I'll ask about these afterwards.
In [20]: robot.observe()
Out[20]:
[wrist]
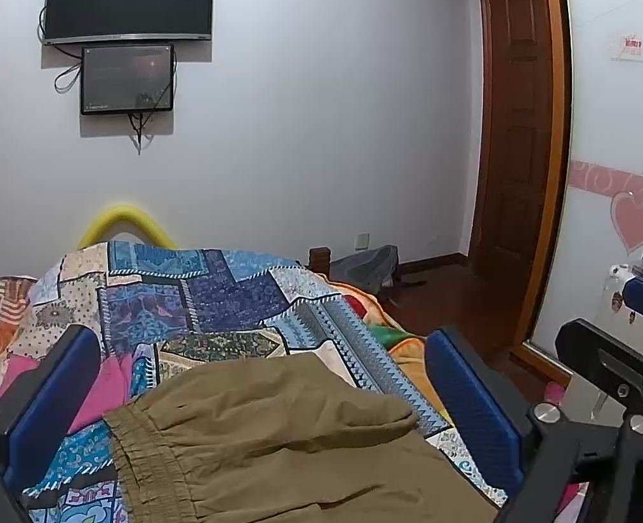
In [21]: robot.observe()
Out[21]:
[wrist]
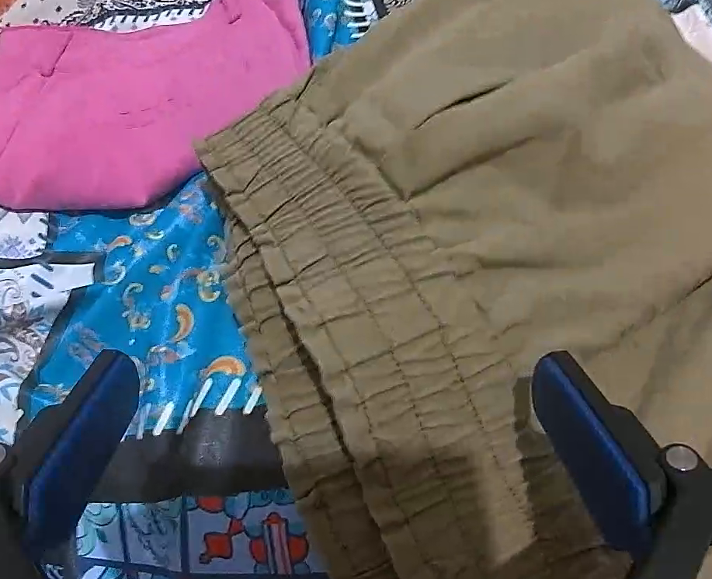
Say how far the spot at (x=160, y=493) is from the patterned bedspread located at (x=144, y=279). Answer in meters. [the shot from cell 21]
about 0.10 m
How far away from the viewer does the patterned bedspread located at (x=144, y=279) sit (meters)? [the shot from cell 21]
about 0.21 m
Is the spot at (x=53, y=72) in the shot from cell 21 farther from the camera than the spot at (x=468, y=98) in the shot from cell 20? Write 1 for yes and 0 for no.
0
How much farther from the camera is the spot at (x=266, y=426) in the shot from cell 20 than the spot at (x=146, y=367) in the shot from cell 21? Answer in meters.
0.25 m
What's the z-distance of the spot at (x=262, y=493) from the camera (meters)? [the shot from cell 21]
about 0.14 m
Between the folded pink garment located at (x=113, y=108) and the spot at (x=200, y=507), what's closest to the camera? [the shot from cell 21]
the spot at (x=200, y=507)
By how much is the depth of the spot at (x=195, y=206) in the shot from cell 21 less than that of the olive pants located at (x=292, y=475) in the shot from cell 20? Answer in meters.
0.15 m
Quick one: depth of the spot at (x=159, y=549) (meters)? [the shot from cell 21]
about 0.16 m
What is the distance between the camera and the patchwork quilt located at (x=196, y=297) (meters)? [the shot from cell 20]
about 0.88 m
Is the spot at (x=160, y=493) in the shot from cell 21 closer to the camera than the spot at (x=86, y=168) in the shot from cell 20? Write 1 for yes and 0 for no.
1
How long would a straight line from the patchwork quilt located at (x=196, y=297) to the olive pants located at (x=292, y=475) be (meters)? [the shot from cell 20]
about 0.59 m
